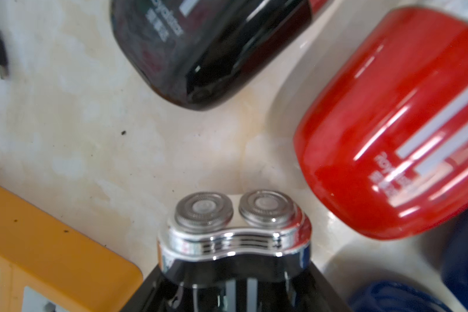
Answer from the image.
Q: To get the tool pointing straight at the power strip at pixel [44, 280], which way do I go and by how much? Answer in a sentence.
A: Depth aside, aligning with the power strip at pixel [44, 280] needs a move of 99mm to the left and 12mm down.
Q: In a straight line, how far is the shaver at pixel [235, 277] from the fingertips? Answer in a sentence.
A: Right now, the shaver at pixel [235, 277] is 33mm from the gripper tips.
